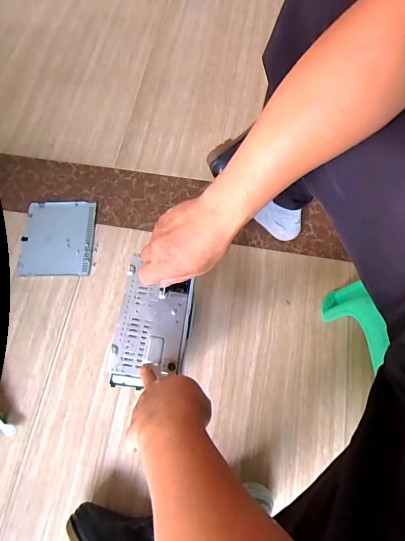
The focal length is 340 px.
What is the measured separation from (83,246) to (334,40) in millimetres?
625

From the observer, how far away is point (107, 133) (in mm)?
878

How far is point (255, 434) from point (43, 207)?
2.186ft

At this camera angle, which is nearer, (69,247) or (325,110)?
(325,110)

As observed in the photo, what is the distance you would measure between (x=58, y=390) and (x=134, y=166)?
1.713 ft

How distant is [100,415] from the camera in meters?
0.644

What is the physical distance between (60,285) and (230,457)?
0.477 metres

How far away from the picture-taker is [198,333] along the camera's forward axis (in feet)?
2.251

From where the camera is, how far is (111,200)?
2.621 ft

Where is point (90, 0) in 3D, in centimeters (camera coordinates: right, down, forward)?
(-32.5, -78.7, 100.4)

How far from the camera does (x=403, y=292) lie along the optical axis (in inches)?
15.24

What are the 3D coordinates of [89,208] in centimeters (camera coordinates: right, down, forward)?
(-26.1, -14.2, 79.5)

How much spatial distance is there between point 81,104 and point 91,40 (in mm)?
234

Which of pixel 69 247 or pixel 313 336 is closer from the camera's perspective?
pixel 313 336

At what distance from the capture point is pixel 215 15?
3.390 feet

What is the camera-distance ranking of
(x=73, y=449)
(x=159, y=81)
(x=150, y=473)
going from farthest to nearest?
(x=159, y=81), (x=73, y=449), (x=150, y=473)

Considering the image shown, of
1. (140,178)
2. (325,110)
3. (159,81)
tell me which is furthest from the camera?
(159,81)

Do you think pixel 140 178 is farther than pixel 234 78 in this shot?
No

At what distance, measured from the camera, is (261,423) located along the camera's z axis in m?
0.635

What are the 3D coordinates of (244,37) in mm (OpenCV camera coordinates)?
(122, -669, 988)

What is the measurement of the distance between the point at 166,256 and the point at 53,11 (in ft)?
3.448

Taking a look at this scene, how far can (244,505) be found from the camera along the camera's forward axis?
0.217 m

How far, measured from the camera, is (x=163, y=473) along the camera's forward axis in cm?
24.1
